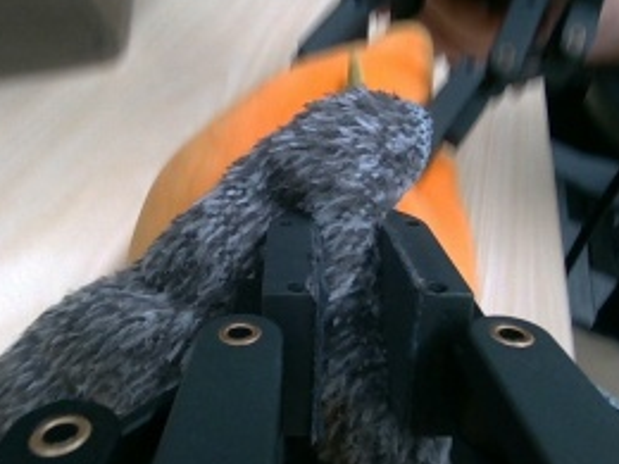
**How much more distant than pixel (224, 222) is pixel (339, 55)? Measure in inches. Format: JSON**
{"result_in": 2.0}

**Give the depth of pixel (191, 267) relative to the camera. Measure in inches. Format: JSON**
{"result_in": 3.8}

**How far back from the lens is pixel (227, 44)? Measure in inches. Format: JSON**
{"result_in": 14.1}

